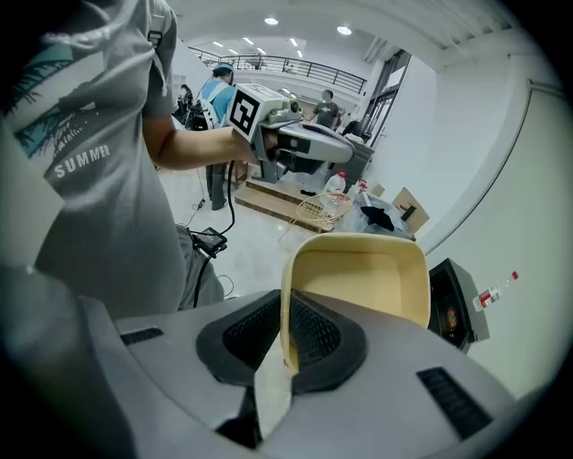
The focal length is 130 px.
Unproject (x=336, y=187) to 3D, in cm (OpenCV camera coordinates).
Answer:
(64.0, -52.4, 169.5)

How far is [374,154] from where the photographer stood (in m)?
2.248

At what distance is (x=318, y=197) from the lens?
1.985 metres

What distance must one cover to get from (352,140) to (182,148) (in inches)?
88.05

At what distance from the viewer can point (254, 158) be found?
0.230 metres

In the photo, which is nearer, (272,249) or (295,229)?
(272,249)

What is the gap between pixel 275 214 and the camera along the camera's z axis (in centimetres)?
178.3

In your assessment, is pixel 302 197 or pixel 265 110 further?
pixel 302 197

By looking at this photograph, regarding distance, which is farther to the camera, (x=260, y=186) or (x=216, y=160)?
(x=260, y=186)

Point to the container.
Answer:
(358, 278)

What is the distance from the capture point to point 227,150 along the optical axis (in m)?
0.231

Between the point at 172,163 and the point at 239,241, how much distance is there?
1.239 metres

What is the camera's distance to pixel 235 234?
1475 millimetres

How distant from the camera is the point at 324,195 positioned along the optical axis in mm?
1778

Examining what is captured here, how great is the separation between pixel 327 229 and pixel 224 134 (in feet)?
5.432

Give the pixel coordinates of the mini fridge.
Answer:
[451,308]

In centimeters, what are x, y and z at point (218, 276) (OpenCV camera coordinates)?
(-61.6, 43.9, 111.5)

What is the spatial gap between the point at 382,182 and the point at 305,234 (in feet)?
4.728

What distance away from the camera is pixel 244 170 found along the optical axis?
2085mm
